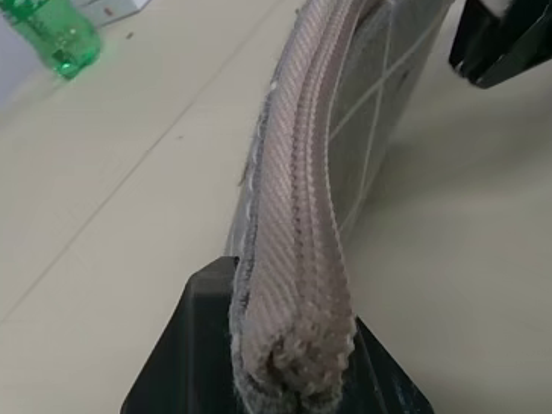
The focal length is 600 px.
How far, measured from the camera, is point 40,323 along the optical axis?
270 millimetres

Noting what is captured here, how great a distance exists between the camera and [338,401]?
6.1 centimetres

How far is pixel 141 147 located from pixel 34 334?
0.135m

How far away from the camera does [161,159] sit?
0.331 meters

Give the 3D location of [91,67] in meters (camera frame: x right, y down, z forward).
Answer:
(-0.171, -0.130, 0.547)

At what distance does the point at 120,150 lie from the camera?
14.59 inches

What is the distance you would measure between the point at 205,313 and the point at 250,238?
10 mm

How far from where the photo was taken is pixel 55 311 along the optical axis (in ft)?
0.888

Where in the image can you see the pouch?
(326, 147)

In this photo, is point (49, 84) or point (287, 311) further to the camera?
point (49, 84)

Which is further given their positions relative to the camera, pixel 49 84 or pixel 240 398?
pixel 49 84

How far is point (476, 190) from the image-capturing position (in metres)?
0.192

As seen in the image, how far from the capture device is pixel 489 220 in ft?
0.595

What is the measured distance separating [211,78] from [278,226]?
1.062ft

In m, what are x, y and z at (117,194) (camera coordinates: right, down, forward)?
(-0.088, -0.007, 0.328)

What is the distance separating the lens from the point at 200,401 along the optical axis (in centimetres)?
6.0

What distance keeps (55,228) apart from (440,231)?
9.19 inches
